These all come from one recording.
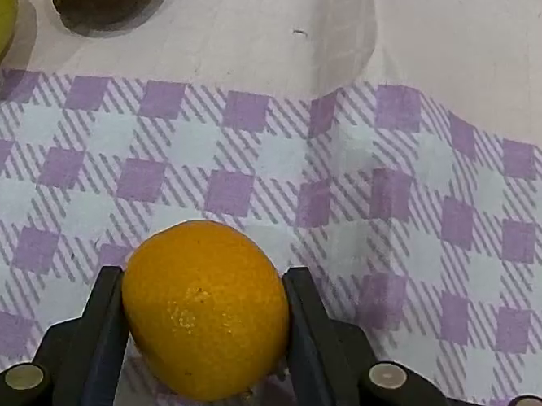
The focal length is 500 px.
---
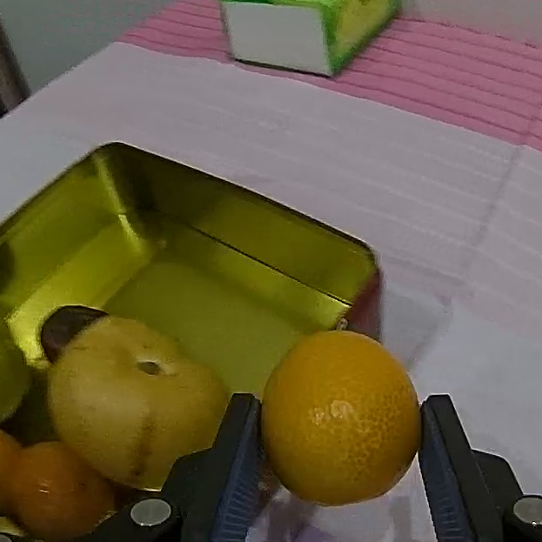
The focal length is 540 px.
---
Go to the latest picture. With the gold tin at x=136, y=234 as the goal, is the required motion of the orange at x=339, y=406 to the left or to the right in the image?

left

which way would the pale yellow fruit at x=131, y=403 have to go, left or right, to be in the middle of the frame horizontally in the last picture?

right

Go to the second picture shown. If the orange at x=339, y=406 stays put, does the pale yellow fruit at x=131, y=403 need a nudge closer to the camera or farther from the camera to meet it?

closer

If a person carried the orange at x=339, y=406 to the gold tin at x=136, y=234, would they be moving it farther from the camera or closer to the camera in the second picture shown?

farther

